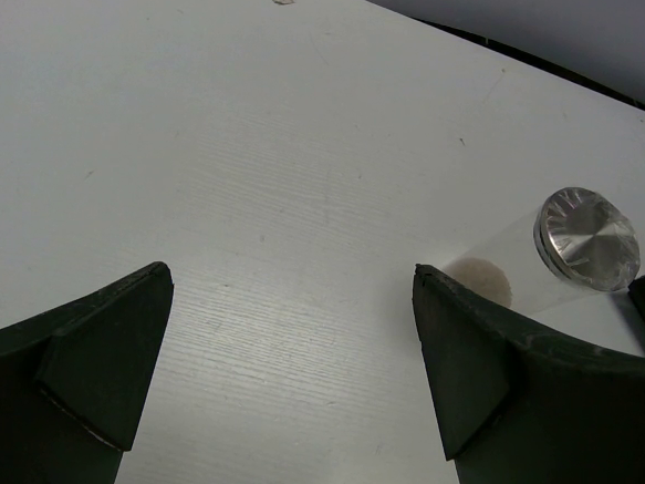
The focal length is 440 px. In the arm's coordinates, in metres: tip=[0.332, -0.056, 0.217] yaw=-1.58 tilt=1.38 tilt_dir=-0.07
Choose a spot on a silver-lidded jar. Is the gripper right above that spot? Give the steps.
Silver-lidded jar: at (573, 248)
Spot straight below the gripper: (222, 369)
Offset right in the picture: about 0.184 m
Offset up in the picture: about 0.053 m
Picture right, in the arm's axes = (cos(yaw), sin(yaw)) = (cos(-1.58), sin(-1.58)) = (-0.009, -1.000)
Picture up, in the arm's axes = (-sin(yaw), cos(yaw)) = (1.000, -0.009)
Move = offset right * picture right + offset up * picture up = 0.184 * (-0.009, -1.000) + 0.053 * (1.000, -0.009) = (0.051, -0.184) m
Goal = tip + move = (0.332, -0.056) + (0.051, -0.184) = (0.383, -0.240) m
Length of the move = sqrt(0.051^2 + (-0.184)^2) = 0.191 m
Lined up (within 0.02 m)? 0.191 >= 0.02, so no
